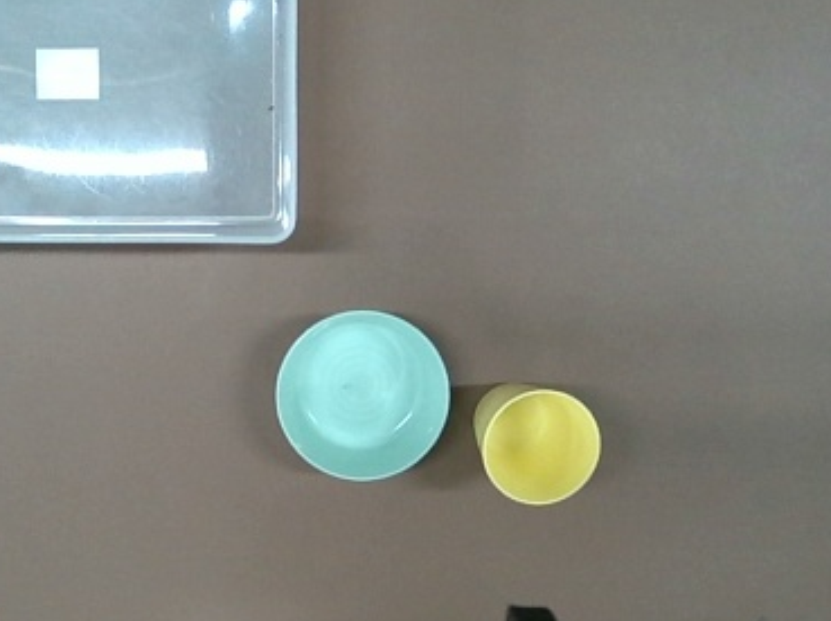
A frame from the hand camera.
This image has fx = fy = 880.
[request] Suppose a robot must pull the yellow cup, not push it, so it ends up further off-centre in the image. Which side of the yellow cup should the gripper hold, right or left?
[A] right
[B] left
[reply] A
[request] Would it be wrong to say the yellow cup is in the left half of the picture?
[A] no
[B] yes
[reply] B
